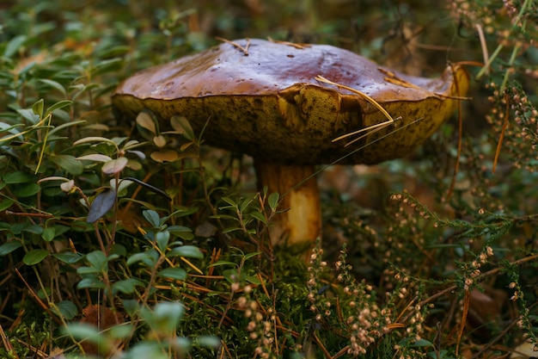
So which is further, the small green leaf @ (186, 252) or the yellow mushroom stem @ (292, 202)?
The yellow mushroom stem.

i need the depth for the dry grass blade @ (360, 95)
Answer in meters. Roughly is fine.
0.30 metres.

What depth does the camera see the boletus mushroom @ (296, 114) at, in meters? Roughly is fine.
0.29 metres.

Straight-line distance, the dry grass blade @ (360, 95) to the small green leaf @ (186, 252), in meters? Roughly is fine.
0.10 metres.

